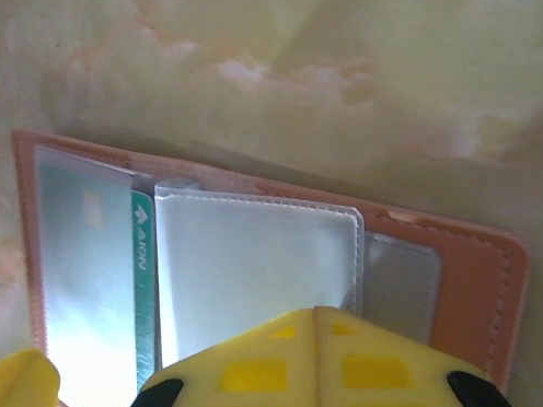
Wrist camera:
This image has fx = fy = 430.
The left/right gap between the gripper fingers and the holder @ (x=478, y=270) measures 0.031 m to the right.
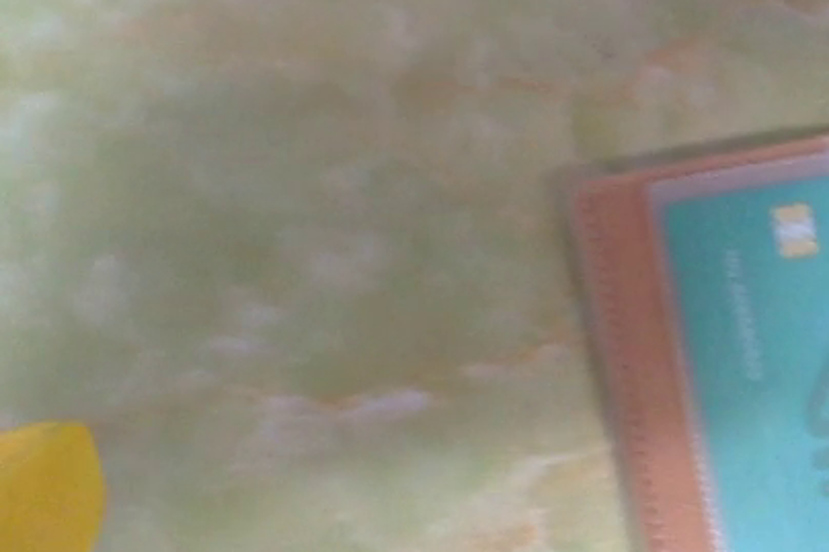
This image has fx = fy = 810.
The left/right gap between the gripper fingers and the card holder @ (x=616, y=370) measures 0.025 m to the right.
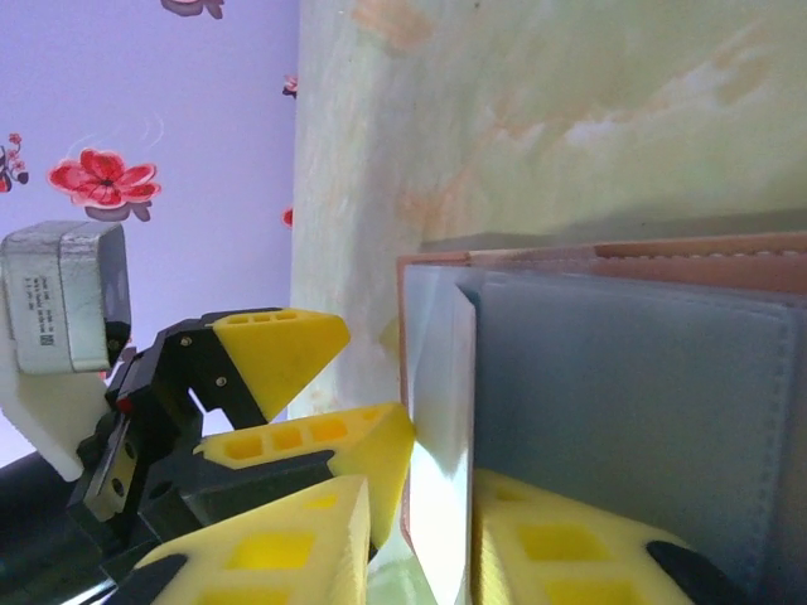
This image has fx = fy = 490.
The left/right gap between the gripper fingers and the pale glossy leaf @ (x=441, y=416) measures 0.008 m to the right.
